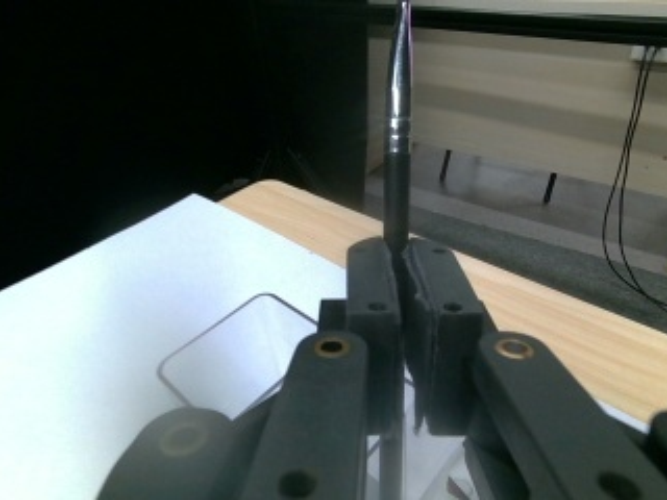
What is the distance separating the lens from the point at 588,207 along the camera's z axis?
5.309 ft

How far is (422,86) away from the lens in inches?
57.65

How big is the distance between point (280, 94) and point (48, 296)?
0.781 meters

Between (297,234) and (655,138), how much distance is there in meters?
1.110

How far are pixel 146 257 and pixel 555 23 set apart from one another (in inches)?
31.12

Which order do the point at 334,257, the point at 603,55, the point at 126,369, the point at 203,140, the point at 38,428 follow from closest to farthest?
the point at 38,428, the point at 126,369, the point at 334,257, the point at 203,140, the point at 603,55

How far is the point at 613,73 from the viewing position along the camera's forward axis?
3.606 feet

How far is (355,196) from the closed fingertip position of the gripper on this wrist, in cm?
132.8

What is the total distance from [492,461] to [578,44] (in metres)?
1.332

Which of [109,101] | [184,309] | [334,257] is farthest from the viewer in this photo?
[109,101]

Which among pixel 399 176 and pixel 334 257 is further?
pixel 334 257

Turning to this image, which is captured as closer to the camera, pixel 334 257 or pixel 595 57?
pixel 334 257

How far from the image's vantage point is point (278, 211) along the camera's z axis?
1.685ft

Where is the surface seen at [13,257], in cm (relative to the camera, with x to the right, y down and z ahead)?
(-53.0, 1.2, 77.4)

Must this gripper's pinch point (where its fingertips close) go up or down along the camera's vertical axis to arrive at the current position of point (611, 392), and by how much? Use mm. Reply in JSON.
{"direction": "down", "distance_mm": 87}

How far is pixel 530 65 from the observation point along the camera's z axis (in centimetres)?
121.6

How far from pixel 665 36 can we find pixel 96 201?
3.319 ft

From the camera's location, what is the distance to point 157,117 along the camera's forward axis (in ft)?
2.925

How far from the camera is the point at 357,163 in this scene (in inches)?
54.36

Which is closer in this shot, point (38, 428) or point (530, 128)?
point (38, 428)

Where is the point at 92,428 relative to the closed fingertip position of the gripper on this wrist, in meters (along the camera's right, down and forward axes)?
(-0.162, 0.104, 0.173)

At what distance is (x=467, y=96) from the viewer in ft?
4.531

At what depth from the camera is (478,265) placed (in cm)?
40.0

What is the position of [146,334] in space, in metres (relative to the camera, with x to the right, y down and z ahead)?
(-0.139, 0.063, 0.346)

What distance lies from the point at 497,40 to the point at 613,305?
2.675ft

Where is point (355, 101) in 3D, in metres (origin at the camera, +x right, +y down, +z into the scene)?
(0.063, -0.419, 1.270)

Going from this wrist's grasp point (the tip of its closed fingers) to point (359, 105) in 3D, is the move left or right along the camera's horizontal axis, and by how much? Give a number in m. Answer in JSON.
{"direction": "right", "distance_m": 0.061}
